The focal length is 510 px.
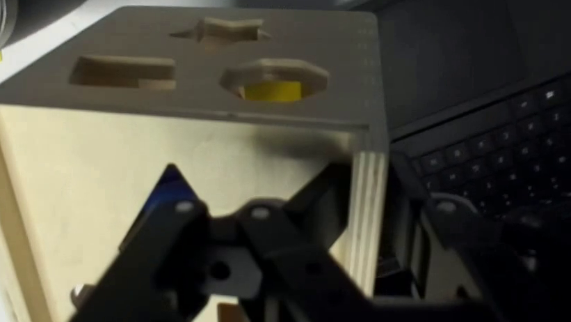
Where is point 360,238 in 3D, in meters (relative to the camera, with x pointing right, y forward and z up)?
(0.023, 0.161, -0.024)

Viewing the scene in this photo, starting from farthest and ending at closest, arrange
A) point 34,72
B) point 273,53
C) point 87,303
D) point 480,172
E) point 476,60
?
point 480,172, point 476,60, point 273,53, point 34,72, point 87,303

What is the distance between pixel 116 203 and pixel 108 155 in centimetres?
2.1

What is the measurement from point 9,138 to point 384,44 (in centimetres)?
27.8

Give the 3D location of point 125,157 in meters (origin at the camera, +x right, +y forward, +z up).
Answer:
(-0.054, 0.172, 0.001)

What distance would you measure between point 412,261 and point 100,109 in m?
0.107

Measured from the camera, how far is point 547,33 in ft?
1.226

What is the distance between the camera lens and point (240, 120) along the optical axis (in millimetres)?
158

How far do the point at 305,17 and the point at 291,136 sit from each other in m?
0.121

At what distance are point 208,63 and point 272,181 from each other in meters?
0.061

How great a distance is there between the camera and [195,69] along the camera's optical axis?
19.4 centimetres

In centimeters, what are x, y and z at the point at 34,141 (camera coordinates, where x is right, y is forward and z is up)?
(-8.6, 17.2, 0.7)

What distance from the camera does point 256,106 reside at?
0.546 ft

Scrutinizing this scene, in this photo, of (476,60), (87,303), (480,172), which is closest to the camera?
(87,303)

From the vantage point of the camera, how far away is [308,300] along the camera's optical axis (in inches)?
3.57

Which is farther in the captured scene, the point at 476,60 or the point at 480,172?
the point at 480,172

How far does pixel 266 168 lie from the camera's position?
16.7 cm

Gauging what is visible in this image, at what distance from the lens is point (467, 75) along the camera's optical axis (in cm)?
38.8

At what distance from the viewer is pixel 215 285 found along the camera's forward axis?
0.338 feet

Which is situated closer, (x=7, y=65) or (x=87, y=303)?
(x=87, y=303)

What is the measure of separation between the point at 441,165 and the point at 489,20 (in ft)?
0.387

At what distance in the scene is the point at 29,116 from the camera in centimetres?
16.7

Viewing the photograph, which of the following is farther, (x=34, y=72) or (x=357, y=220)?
(x=34, y=72)
